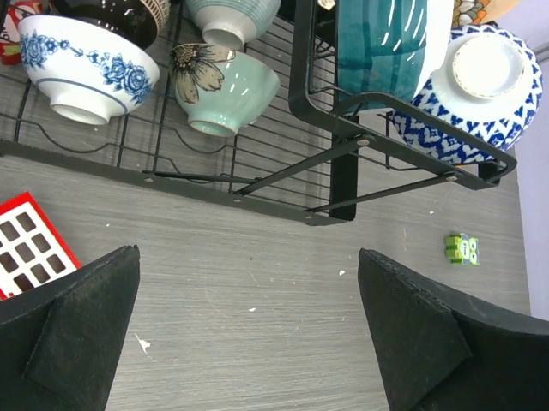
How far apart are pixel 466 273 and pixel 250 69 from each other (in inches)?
21.91

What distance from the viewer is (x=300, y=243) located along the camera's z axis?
0.495 metres

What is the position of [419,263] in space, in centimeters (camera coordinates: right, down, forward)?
(23.5, 9.5, 61.8)

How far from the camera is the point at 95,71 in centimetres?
28.3

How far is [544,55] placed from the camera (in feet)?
2.805

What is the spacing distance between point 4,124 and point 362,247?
46.4cm

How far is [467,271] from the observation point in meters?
0.684

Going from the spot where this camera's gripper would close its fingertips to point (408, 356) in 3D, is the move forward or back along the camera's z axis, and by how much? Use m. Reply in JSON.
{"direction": "back", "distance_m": 0.047}

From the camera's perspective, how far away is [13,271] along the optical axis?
0.961 ft

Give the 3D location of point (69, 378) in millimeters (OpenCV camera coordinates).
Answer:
(-51, 43, 89)

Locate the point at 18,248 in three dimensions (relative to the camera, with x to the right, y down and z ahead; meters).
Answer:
(-0.216, 0.036, 0.297)

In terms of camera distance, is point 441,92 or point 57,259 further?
point 57,259

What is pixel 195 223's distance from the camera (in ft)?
1.379

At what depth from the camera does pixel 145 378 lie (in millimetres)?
365

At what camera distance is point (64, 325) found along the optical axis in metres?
0.086

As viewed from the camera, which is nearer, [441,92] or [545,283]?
[441,92]

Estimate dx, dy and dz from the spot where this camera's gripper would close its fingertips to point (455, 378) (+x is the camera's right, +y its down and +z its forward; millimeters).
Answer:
(49, 17, -70)

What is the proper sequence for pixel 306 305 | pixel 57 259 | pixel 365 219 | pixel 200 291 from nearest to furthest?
pixel 57 259, pixel 200 291, pixel 306 305, pixel 365 219

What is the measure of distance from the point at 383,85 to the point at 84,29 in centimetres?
22.2

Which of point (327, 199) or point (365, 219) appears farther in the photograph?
point (365, 219)

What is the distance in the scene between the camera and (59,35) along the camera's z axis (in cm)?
26.8

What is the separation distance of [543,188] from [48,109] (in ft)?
3.030

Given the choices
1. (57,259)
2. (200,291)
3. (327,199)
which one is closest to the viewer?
(57,259)

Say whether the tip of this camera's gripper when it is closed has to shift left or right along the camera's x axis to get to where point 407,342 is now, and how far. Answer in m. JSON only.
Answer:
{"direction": "right", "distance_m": 0.047}

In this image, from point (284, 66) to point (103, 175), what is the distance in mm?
300

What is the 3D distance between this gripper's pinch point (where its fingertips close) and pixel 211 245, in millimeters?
287

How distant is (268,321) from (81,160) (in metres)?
0.279
